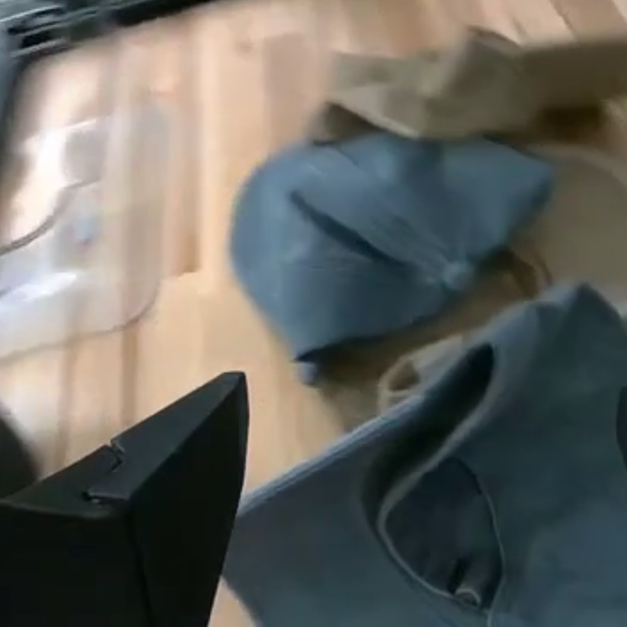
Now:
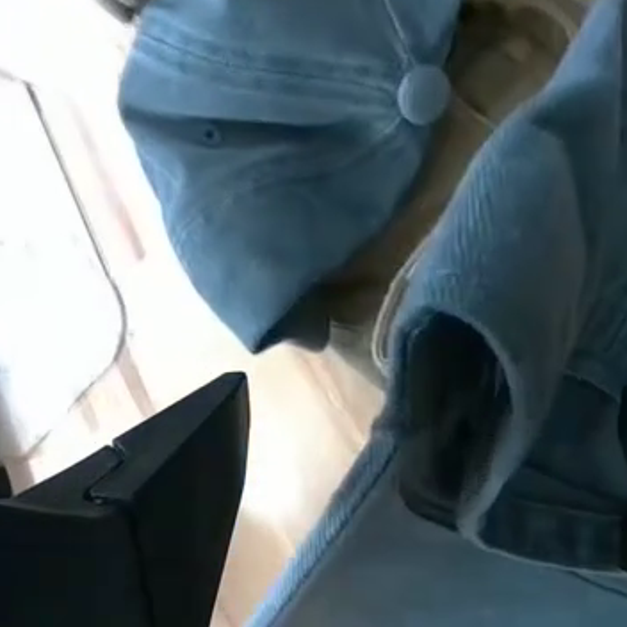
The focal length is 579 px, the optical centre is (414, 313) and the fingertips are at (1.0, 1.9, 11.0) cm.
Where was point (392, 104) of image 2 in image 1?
[441, 271]
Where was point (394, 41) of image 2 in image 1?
[460, 243]
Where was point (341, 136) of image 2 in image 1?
[403, 271]
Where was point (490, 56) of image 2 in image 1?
[494, 274]
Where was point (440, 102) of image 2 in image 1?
[466, 283]
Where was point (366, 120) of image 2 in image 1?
[422, 271]
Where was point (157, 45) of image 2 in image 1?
[335, 173]
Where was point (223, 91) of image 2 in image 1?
[356, 215]
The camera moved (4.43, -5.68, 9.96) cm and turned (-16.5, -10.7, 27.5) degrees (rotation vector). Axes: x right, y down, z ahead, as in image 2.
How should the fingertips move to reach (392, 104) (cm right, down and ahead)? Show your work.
In image 1: (441, 271)
Lens distortion: small
Without the rotation = (441, 271) rotated by (16.5, 10.7, -27.5) degrees = (487, 62)
Disparity in x = 487 - 392 = 95 px
Pixels from centre = 487 - 414 = 73 px
Depth = (focal length * move right - pixels from centre * move ahead) / disparity = (579 * 4.43 - 73 * 9.96) / 95 = (2564.97 - 727.08) / 95 = 1837.89 / 95 = 19.3 cm
Right of the camera = (x - centre x) * depth / focal length = (392 - 414) * 19.3 / 579 = -0.7 cm
Down from the camera = (y - centre y) * depth / focal length = (104 - 313) * 19.3 / 579 = -7.0 cm
From the fingertips = (right, down, depth) - fingertips = (-0.7, -7.0, 19.3) - (1.0, 1.9, 11.0) = (-1.7, -8.9, 8.3) cm
Would closing now pinch that exact spot? no
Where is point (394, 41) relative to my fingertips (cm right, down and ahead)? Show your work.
In image 1: (460, 243)
Lens distortion: small
Without the rotation = (460, 243) rotated by (16.5, 10.7, -27.5) degrees = (492, 21)
Disparity in x = 492 - 394 = 98 px
Pixels from centre = 492 - 414 = 78 px
Depth = (focal length * move right - pixels from centre * move ahead) / disparity = (579 * 4.43 - 78 * 9.96) / 98 = (2564.97 - 776.88) / 98 = 1788.09 / 98 = 18.2 cm
Right of the camera = (x - centre x) * depth / focal length = (394 - 414) * 18.2 / 579 = -0.6 cm
Down from the camera = (y - centre y) * depth / focal length = (41 - 313) * 18.2 / 579 = -8.5 cm
From the fingertips = (right, down, depth) - fingertips = (-0.6, -8.5, 18.2) - (1.0, 1.9, 11.0) = (-1.6, -10.4, 7.2) cm
Would closing now pinch that exact spot? no
